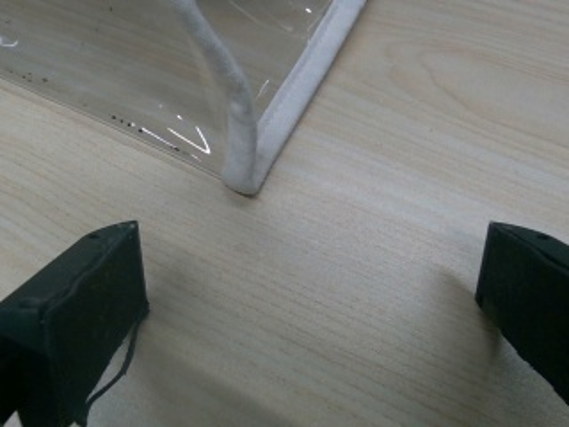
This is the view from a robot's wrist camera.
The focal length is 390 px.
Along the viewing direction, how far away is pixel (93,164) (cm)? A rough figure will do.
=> 12
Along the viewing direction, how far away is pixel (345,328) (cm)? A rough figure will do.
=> 10
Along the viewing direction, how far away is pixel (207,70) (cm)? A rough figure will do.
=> 14
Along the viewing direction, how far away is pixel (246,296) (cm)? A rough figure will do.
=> 10
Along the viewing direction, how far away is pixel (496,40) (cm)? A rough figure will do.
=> 15
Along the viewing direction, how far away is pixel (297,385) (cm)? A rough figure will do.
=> 9
